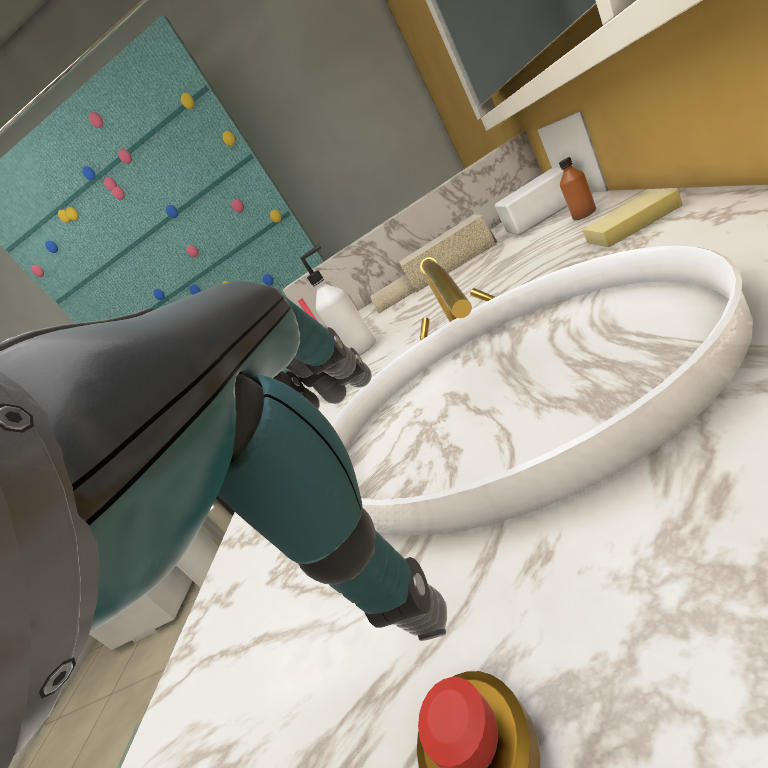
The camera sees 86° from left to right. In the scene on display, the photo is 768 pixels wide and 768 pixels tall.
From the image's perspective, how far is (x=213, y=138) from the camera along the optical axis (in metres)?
1.82

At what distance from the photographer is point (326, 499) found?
0.310ft

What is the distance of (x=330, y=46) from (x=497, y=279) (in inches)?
71.59

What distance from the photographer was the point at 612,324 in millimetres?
514

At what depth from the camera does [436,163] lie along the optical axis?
217.0cm

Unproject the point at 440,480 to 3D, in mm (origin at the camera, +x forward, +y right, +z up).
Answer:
(451, 63, -107)

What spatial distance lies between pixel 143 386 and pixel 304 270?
6.947 feet

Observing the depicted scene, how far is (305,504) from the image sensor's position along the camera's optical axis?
0.301 ft

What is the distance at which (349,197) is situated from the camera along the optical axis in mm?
2229

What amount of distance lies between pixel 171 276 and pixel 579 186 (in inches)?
75.46

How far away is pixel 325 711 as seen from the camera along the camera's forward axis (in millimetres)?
306

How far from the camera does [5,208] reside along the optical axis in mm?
1920

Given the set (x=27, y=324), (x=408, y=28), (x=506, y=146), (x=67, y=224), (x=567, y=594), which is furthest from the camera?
(x=27, y=324)

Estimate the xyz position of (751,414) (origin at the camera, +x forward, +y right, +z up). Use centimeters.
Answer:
(31.3, 28.2, -2.3)

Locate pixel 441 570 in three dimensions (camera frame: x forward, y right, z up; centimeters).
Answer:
(35.3, 5.0, -16.2)

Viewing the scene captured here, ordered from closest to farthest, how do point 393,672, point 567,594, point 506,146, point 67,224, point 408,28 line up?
1. point 567,594
2. point 393,672
3. point 506,146
4. point 408,28
5. point 67,224

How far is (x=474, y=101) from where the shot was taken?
1.24 metres

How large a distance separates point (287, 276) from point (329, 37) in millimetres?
1136

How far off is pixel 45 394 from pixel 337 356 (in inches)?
4.88

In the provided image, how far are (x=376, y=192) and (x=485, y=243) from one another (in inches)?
50.94

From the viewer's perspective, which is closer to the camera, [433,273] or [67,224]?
[433,273]

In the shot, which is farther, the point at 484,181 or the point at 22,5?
the point at 22,5

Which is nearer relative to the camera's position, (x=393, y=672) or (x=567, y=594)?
(x=567, y=594)
